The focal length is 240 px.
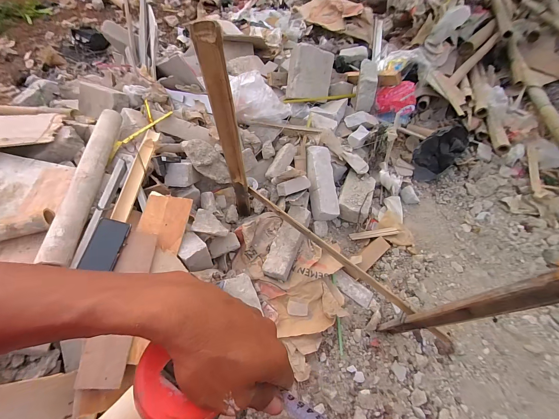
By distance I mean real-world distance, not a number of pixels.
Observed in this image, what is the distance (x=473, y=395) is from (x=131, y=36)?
1.951 metres

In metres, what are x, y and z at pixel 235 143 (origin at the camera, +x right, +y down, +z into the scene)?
(-0.120, -0.181, 0.657)

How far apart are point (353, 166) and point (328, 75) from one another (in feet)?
1.640

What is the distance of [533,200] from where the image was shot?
1.092m

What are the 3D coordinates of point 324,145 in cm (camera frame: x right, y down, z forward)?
(18.7, -27.0, 101.1)

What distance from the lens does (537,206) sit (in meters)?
1.076

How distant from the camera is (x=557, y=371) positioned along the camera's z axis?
710mm

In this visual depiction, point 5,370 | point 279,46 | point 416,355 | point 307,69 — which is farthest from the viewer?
point 279,46

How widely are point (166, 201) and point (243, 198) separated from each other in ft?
0.920

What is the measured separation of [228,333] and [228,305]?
20mm

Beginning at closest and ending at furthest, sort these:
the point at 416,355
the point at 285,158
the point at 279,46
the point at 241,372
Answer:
1. the point at 241,372
2. the point at 416,355
3. the point at 285,158
4. the point at 279,46

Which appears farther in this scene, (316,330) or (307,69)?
(307,69)

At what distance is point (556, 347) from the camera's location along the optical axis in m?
0.729

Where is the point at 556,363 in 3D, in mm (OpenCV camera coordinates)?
(824, 460, 718)

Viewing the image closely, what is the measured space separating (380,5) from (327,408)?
2.365 metres

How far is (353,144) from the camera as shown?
103.5 centimetres

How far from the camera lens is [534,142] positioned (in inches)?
55.88

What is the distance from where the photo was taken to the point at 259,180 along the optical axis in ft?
3.300

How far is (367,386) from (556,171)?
4.718ft

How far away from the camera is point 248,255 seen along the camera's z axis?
2.690ft

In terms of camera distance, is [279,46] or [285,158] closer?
[285,158]

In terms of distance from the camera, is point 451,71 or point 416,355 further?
point 451,71

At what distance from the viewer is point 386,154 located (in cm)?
111.8
